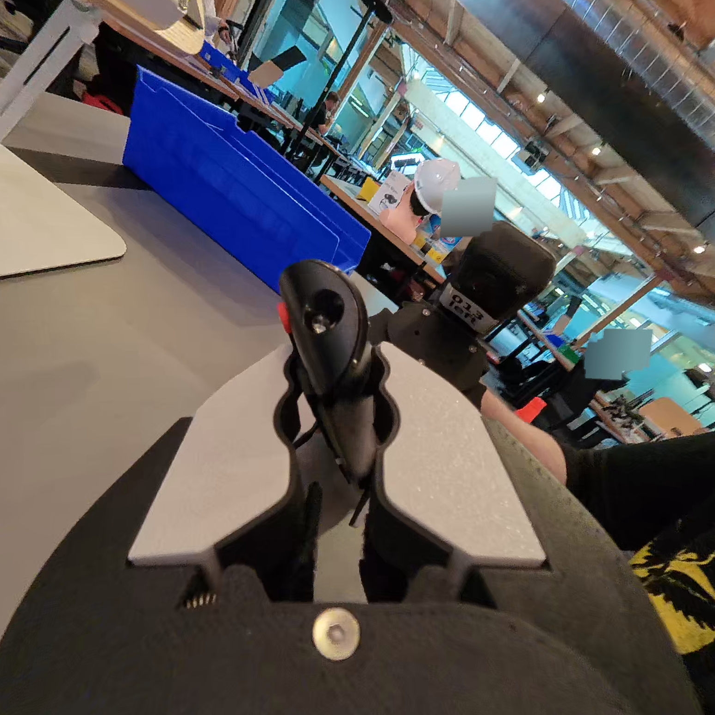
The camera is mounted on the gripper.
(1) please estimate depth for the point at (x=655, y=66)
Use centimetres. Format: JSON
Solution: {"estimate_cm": 306.0}
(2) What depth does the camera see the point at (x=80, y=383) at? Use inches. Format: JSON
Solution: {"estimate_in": 7.8}
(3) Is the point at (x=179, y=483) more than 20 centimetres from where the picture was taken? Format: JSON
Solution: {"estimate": false}
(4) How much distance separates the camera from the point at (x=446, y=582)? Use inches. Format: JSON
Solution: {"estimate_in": 2.2}
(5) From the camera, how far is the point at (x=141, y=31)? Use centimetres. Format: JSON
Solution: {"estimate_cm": 24.8}
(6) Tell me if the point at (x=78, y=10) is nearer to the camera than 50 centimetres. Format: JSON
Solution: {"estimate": true}
